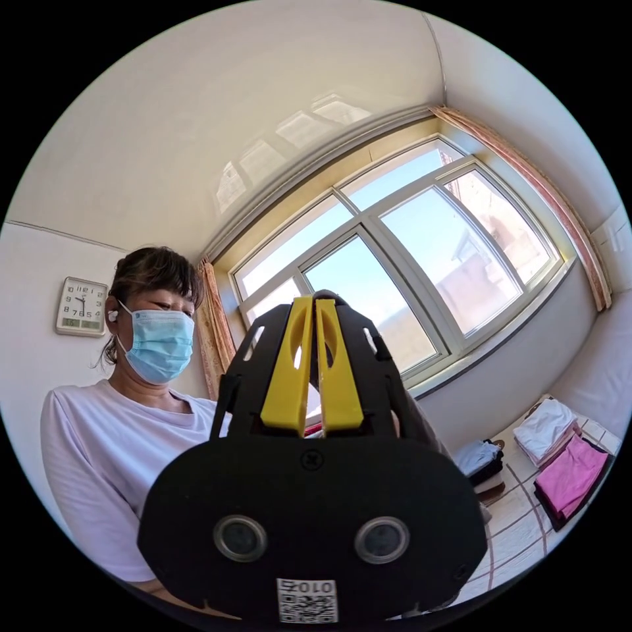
| pixel [223, 399] camera depth | 0.07m |
| pixel [254, 302] depth from viewpoint | 2.02m |
| pixel [185, 243] depth from viewpoint | 1.72m |
| pixel [210, 255] depth estimate | 1.97m |
| depth of pixel [207, 223] | 1.64m |
